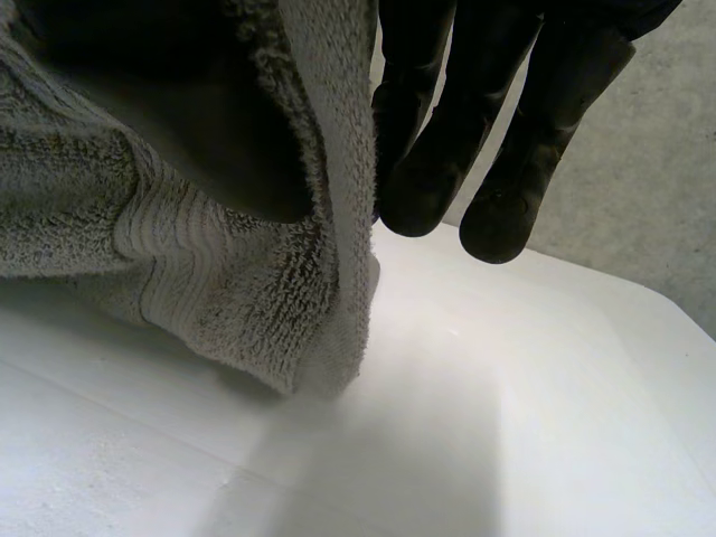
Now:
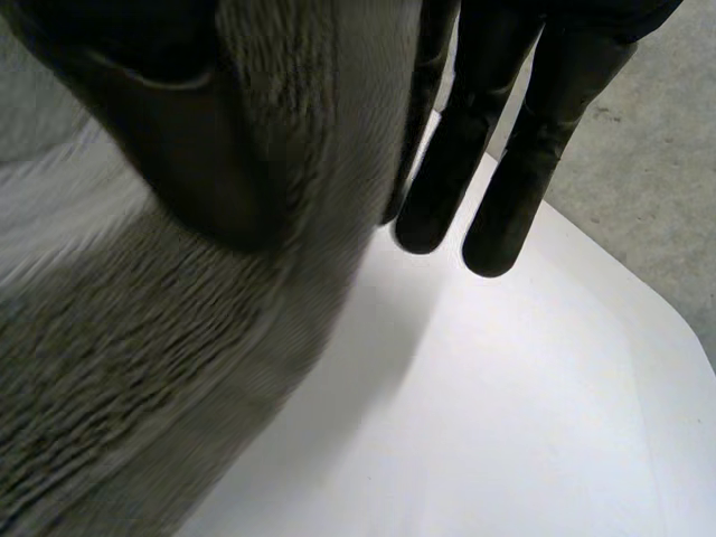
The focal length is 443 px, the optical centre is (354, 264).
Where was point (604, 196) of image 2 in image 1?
[551, 224]
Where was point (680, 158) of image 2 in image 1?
[589, 179]
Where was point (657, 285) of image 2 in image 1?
[624, 274]
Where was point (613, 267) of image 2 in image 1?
[583, 273]
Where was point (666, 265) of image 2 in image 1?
[622, 257]
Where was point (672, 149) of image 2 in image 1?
[581, 175]
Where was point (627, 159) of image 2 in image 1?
[554, 193]
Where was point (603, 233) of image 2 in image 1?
[564, 251]
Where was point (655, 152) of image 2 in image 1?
[570, 181]
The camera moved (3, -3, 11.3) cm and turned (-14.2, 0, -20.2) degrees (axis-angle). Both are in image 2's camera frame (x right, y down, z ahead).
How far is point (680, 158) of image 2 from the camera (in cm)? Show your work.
Match in image 1: (589, 179)
Lens distortion: small
Without the rotation = (589, 179) rotated by (14.2, 0, 20.2) degrees = (638, 155)
Disparity in x = 638 − 680 = -42 px
Pixels from centre = 638 − 354 = 284 px
Depth = (focal length × move right − pixels from centre × move ahead) / disparity = (443 × 3 − 284 × 11.3) / (-42) = (1329 − 3209.2) / (-42) = -1880.2 / (-42) = 44.8 cm
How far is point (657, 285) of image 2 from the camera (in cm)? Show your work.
Match in image 1: (624, 274)
Lens distortion: small
Without the rotation = (624, 274) rotated by (14.2, 0, 20.2) degrees = (623, 259)
Disparity in x = 623 − 657 = -34 px
Pixels from centre = 623 − 354 = 269 px
Depth = (focal length × move right − pixels from centre × move ahead) / disparity = (443 × 3 − 269 × 11.3) / (-34) = (1329 − 3039.7) / (-34) = -1710.7 / (-34) = 50.3 cm
